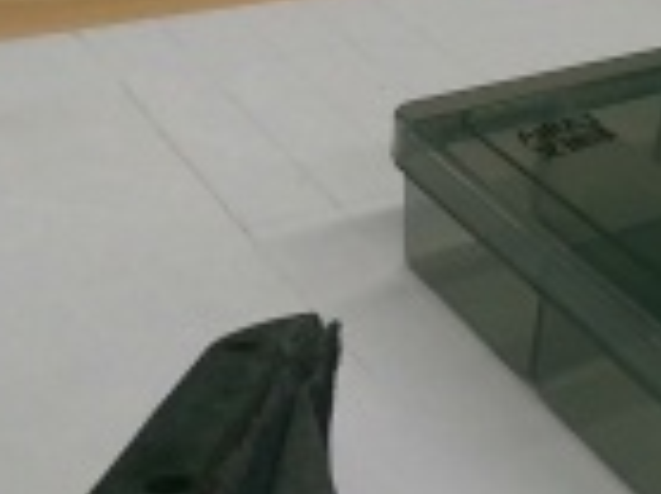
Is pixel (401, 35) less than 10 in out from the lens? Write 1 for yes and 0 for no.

0

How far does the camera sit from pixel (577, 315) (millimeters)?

Roughly 217 mm

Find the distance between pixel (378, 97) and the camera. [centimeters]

Roughly 38.2 cm

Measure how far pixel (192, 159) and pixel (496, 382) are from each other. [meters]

Roughly 0.137 m

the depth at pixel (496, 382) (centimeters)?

Roughly 25.3 cm

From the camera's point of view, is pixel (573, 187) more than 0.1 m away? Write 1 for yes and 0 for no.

1

